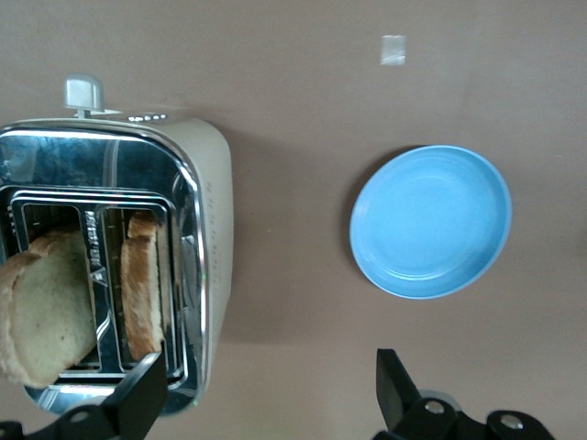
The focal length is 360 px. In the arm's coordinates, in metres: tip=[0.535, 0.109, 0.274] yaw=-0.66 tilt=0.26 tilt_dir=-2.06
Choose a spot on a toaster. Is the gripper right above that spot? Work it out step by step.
Toaster: at (206, 267)
Spot straight below the gripper: (277, 197)
Error right in the picture ≈ -0.052 m
Error up in the picture ≈ -0.005 m
Picture right, in the arm's axes = (cos(yaw), sin(yaw)) = (cos(-0.66), sin(-0.66)) = (0.790, -0.613)
Picture up, in the arm's axes = (-sin(yaw), cos(yaw)) = (0.613, 0.790)
Move = error right * picture right + error up * picture up = -0.052 * (0.790, -0.613) + (-0.005) * (0.613, 0.790) = (-0.044, 0.028) m
New position = tip + move = (0.535, 0.109) + (-0.044, 0.028) = (0.491, 0.137) m
Distance to move = sqrt((-0.044)^2 + 0.028^2) = 0.052 m
Lined up (within 0.02 m)? 0.052 >= 0.02, so no
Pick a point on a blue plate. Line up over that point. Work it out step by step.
Blue plate: at (430, 221)
Spot straight below the gripper: (277, 197)
Error right in the picture ≈ 0.192 m
Error up in the picture ≈ -0.035 m
Picture right, in the arm's axes = (cos(yaw), sin(yaw)) = (cos(-0.66), sin(-0.66)) = (0.790, -0.613)
Picture up, in the arm's axes = (-sin(yaw), cos(yaw)) = (0.613, 0.790)
Move = error right * picture right + error up * picture up = 0.192 * (0.790, -0.613) + (-0.035) * (0.613, 0.790) = (0.130, -0.145) m
New position = tip + move = (0.535, 0.109) + (0.130, -0.145) = (0.665, -0.036) m
Distance to move = sqrt(0.130^2 + (-0.145)^2) = 0.195 m
Lined up before moving (within 0.02 m)? 0.195 >= 0.02, so no
